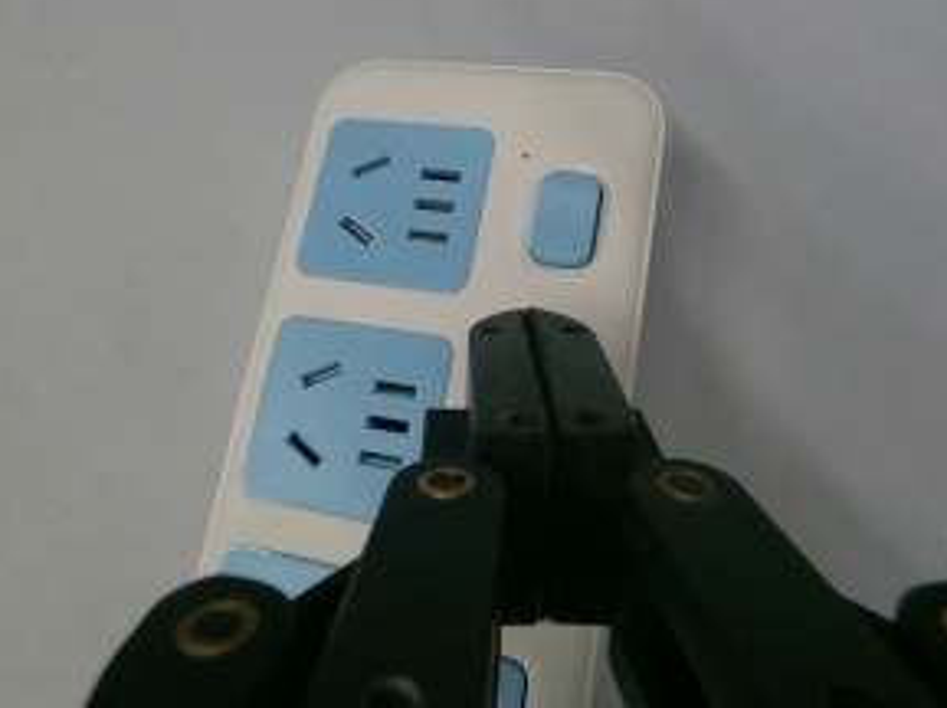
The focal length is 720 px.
From the viewpoint of this photo, the power strip is 5.0 in away.
The width of the blue switch is 0.5 in.
The estimated distance from the blue switch at x=568, y=217 to the power strip at x=414, y=365 is 1.5 in.
